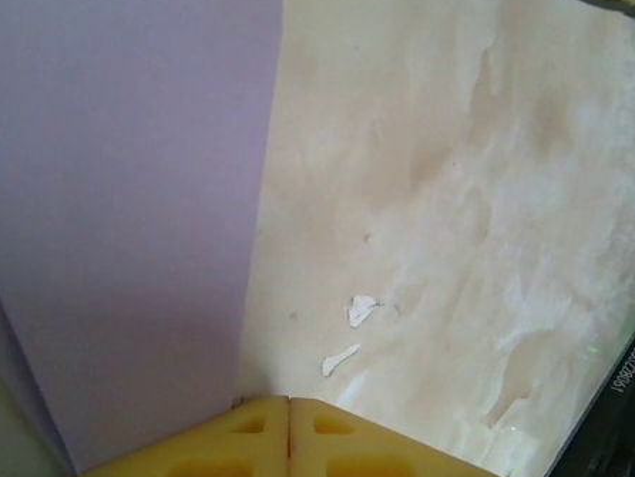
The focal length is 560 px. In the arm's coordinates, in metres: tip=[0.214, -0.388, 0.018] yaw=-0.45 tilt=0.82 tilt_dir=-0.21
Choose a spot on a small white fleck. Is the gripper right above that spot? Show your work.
Small white fleck: at (332, 360)
Spot straight below the gripper: (274, 418)
Gap right in the image ≈ 0.014 m
Gap up in the image ≈ 0.005 m
Image right, in the arm's axes = (cos(yaw), sin(yaw)) = (cos(-0.45), sin(-0.45)) = (0.900, -0.435)
Image up, in the arm's axes = (-sin(yaw), cos(yaw)) = (0.435, 0.900)
Move = gap right × image right + gap up × image up = 0.014 × (0.900, -0.435) + 0.005 × (0.435, 0.900) = (0.015, -0.002) m
Goal = tip + move = (0.214, -0.388) + (0.015, -0.002) = (0.229, -0.390) m
Distance to move = √(0.015² + (-0.002)²) = 0.015 m
Lined up (within 0.02 m)? 0.015 < 0.02, so yes
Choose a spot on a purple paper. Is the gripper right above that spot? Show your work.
Purple paper: at (80, 29)
Spot straight below the gripper: (274, 418)
Gap right in the image ≈ -0.030 m
Gap up in the image ≈ 0.061 m
Image right, in the arm's axes = (cos(yaw), sin(yaw)) = (cos(-0.45), sin(-0.45)) = (0.900, -0.435)
Image up, in the arm's axes = (-sin(yaw), cos(yaw)) = (0.435, 0.900)
Move = gap right × image right + gap up × image up = -0.030 × (0.900, -0.435) + 0.061 × (0.435, 0.900) = (0.000, 0.068) m
Goal = tip + move = (0.214, -0.388) + (0.000, 0.068) = (0.214, -0.320) m
Distance to move = √(0.000² + 0.068²) = 0.068 m
Lined up (within 0.02 m)? 0.068 ≥ 0.02, so no
